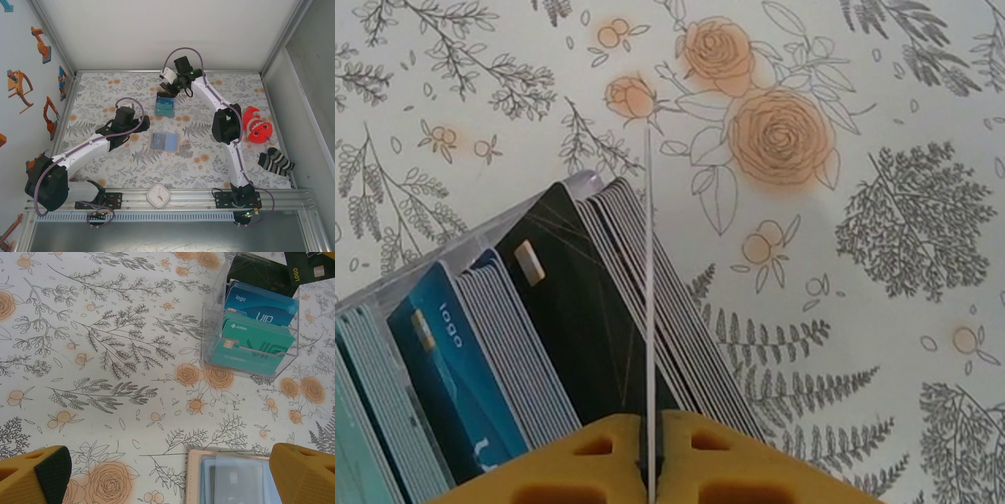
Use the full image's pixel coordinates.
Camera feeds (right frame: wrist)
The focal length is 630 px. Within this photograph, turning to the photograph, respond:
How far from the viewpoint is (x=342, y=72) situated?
222 millimetres

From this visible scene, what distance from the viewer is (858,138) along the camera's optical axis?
23.8 centimetres

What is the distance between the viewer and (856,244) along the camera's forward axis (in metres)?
0.231

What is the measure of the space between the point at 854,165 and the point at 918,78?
0.154ft

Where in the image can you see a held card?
(649, 302)

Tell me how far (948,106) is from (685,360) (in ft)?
0.556

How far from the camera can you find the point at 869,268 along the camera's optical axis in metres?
0.230

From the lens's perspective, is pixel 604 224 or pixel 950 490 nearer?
pixel 604 224

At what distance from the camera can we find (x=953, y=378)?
0.226 meters

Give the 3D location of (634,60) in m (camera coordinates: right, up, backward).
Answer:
(-0.013, 0.073, -0.234)

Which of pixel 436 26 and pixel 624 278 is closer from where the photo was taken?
pixel 624 278

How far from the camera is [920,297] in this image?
0.230 metres

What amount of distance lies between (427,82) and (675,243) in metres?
0.109

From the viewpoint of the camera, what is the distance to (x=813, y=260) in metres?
0.228

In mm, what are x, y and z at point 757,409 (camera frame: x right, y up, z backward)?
(30, -54, -217)

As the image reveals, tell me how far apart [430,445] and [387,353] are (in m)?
0.026

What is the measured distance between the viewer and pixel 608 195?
0.489ft

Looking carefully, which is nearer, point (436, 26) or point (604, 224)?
point (604, 224)
